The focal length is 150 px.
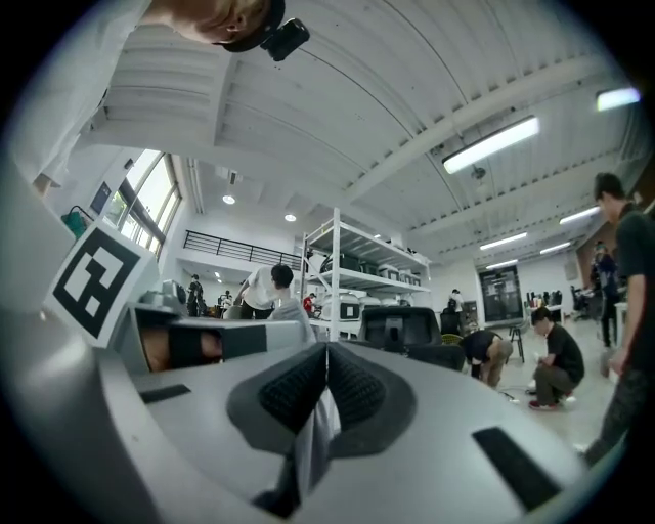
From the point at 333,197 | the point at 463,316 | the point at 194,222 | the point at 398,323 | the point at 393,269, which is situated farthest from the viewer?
the point at 194,222

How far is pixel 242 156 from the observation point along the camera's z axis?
4.768ft

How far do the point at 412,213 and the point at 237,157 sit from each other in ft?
9.83

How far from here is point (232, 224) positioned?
631.6cm

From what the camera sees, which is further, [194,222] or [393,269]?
[194,222]

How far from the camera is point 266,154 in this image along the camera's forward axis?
5.308ft

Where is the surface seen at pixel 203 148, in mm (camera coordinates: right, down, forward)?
(-1414, -1286, 1220)

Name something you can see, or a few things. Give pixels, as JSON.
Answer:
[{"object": "chair", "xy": [405, 330]}, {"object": "clothing", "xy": [320, 436]}]

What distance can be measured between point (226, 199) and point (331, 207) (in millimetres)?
5674

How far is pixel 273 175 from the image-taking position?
1.66 metres

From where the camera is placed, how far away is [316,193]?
2.01 metres

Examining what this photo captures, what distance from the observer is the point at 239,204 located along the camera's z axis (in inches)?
255.40

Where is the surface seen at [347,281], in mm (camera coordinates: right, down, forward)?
(195, 198, 1564)

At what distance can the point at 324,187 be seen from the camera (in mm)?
2064

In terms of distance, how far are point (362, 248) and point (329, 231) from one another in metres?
0.56

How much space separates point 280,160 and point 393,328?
2129 millimetres

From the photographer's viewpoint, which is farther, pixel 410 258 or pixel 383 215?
pixel 383 215

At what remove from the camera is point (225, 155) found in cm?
136.4
